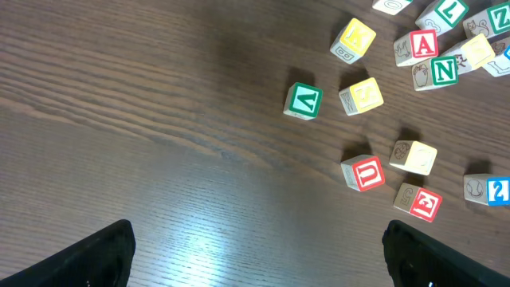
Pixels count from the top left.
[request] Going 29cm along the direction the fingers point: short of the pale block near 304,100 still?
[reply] no
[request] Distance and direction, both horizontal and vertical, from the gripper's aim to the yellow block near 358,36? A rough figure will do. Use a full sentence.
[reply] To aim the arm at the yellow block near 358,36, jog it 11cm to the right and 6cm up.
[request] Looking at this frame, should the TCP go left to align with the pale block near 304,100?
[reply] no
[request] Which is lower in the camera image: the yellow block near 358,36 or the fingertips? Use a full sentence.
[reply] The fingertips are lower in the camera image.
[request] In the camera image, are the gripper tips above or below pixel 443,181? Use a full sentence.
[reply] In the camera image, the gripper tips are below pixel 443,181.
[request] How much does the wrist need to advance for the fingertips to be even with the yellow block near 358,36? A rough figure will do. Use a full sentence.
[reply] The forward distance from the fingertips along the gripper's pointing direction to the yellow block near 358,36 is 22cm.
